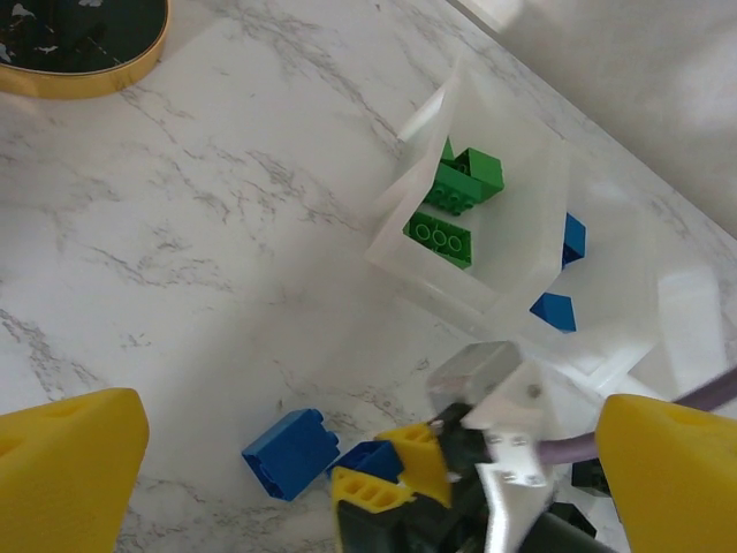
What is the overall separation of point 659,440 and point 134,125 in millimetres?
318

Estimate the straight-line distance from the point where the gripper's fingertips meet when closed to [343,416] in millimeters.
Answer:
213

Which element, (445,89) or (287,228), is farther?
(445,89)

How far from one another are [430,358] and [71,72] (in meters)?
0.300

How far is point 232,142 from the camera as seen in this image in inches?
12.64

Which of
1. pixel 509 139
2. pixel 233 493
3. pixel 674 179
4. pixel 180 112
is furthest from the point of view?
pixel 674 179

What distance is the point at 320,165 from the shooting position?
35.4cm

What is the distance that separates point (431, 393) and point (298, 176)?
215 millimetres

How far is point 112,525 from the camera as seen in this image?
8.6 cm

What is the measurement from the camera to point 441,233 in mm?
363

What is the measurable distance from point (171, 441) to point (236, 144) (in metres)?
0.201

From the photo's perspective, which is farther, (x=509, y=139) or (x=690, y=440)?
(x=509, y=139)

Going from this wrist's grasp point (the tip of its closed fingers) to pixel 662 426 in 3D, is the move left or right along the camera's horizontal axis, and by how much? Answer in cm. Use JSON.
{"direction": "right", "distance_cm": 4.9}

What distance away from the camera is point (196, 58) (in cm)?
32.8

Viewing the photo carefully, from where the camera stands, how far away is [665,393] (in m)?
0.447

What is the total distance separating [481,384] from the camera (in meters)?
0.170

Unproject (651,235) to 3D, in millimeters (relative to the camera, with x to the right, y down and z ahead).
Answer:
(268, -37, 421)

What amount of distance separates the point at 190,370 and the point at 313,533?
0.121 m

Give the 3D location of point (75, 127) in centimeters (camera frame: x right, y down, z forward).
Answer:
(-17.6, -8.9, 27.0)

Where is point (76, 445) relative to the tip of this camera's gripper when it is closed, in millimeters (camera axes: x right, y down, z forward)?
(-50, -1, -20)

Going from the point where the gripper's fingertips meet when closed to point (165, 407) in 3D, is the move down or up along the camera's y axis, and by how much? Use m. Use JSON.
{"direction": "down", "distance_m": 0.043}

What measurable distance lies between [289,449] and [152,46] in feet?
0.874

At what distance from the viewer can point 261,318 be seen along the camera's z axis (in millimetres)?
291

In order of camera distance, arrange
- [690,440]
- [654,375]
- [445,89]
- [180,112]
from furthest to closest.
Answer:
[654,375], [445,89], [180,112], [690,440]

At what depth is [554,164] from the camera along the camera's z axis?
15.00 inches

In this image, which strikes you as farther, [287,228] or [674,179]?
[674,179]

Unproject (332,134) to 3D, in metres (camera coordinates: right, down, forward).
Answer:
(-0.029, -0.115, 0.370)
